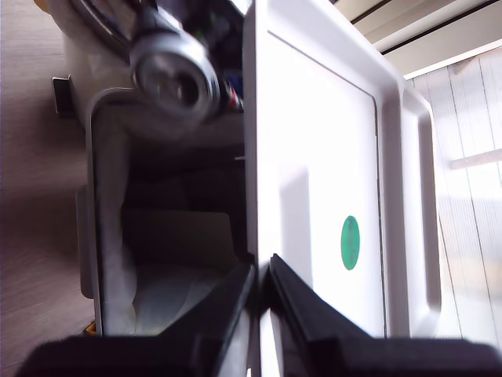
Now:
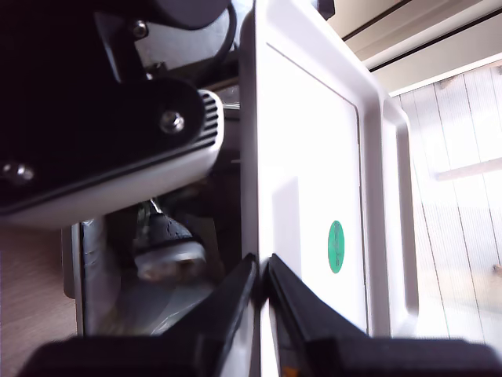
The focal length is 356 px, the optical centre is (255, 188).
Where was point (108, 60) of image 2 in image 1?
moved
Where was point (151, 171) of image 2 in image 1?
moved
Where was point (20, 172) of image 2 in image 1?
moved
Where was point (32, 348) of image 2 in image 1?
[43, 334]
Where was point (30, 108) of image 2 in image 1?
moved
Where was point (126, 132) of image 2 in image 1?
moved
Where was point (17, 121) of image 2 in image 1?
moved
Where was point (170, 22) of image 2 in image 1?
moved
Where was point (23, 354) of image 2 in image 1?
[34, 340]
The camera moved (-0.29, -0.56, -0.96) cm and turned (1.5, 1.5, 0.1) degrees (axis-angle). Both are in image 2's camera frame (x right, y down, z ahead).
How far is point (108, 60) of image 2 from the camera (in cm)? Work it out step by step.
Same point in image 1: it moved, so can't triangulate
Estimated depth ≈ 10.4 cm
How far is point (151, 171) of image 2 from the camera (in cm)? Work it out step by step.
Same point in image 1: it moved, so can't triangulate
Estimated depth ≈ 10.3 cm
